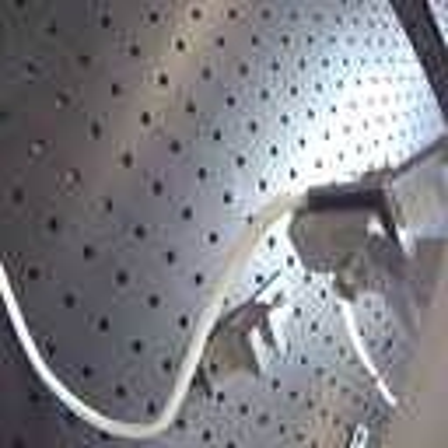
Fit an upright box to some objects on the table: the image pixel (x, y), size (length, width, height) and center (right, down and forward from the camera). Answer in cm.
metal bracket: [243, 344]; [9.0, 3.3, 2.8]; [2.6, 6.1, 26.5] cm

